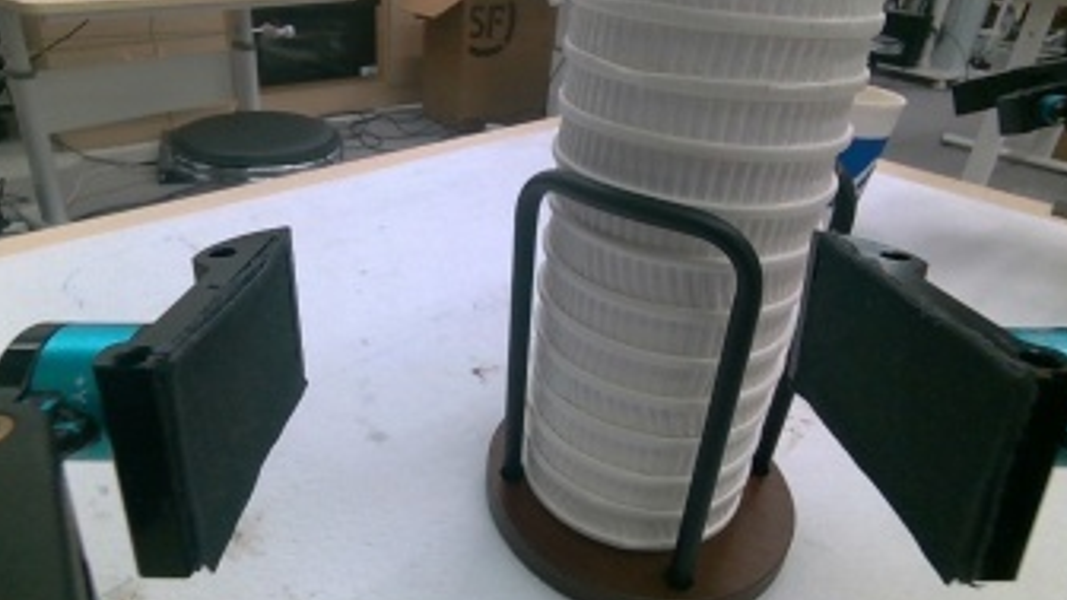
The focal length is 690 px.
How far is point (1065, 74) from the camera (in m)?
0.414
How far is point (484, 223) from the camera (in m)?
0.459
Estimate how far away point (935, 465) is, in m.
0.074
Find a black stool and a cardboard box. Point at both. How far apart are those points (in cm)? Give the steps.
Black stool: pixel (230, 147), depth ≈ 120.4 cm
Cardboard box: pixel (487, 23), depth ≈ 263.1 cm
Gap across the image ≈ 84.4 cm
Depth gap = 263.1 - 120.4 = 142.7 cm
Total distance = √(gap across the image² + depth gap²) = √(84.4² + 142.7²) = 165.8 cm
